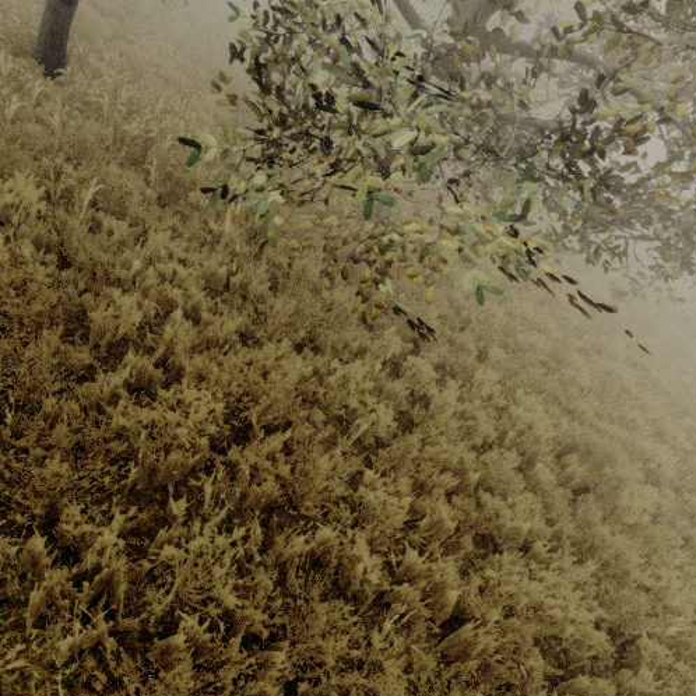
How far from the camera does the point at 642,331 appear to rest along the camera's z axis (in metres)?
11.7

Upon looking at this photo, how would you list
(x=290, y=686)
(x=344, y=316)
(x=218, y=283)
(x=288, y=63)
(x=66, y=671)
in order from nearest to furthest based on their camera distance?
1. (x=66, y=671)
2. (x=290, y=686)
3. (x=288, y=63)
4. (x=218, y=283)
5. (x=344, y=316)

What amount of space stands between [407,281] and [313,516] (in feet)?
14.4

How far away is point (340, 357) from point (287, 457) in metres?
1.60

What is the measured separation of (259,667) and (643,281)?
1936cm

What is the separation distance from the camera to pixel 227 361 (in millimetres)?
4088

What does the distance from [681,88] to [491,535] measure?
4218 millimetres

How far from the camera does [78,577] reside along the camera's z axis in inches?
108

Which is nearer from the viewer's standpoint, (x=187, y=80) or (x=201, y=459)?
(x=201, y=459)

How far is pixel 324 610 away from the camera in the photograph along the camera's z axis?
2.78m

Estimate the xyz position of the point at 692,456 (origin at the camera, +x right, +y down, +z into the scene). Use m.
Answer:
(5.57, 1.72, 7.60)

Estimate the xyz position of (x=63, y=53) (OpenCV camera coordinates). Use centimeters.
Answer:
(-447, -462, 653)

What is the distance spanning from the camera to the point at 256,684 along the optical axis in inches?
102

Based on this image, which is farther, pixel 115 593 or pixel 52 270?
pixel 52 270

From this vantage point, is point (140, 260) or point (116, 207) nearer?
point (140, 260)

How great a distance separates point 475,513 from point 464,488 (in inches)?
13.2

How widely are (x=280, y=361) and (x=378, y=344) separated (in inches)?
57.7

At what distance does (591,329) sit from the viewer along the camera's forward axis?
9.75m

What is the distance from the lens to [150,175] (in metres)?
5.67

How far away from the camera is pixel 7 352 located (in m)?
3.38

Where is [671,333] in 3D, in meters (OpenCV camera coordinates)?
(9.03, -0.47, 12.81)

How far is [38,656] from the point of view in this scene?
8.12 feet

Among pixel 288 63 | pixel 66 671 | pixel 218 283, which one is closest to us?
pixel 66 671
